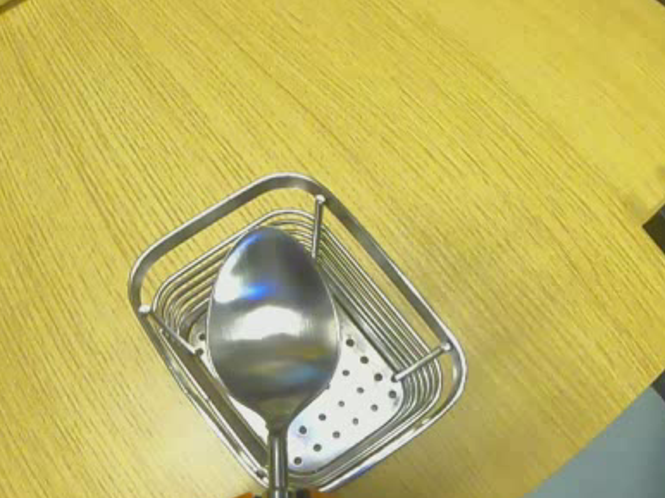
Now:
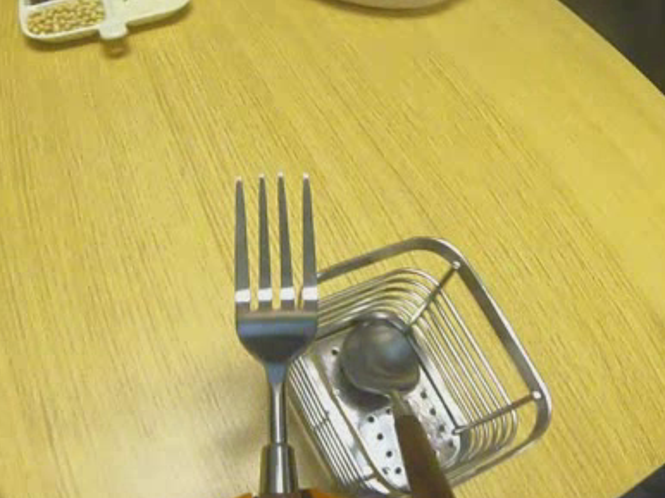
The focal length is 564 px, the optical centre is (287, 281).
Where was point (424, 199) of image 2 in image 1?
[323, 114]
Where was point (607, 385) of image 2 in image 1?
[576, 288]
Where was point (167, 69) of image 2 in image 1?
[32, 44]
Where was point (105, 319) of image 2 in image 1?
[10, 324]
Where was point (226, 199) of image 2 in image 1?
[106, 166]
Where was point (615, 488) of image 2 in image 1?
[608, 409]
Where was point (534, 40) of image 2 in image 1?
out of view
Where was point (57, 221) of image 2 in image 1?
out of view
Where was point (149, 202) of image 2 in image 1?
[29, 189]
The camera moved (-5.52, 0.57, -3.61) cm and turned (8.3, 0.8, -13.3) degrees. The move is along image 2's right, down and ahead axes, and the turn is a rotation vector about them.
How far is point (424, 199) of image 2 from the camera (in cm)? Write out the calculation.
Same point in image 1: (323, 114)
Lens distortion: too large to triangulate
Depth: about 35.5 cm
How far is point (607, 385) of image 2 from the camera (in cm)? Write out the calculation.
Same point in image 1: (576, 288)
Lens distortion: too large to triangulate
Depth: about 29.1 cm
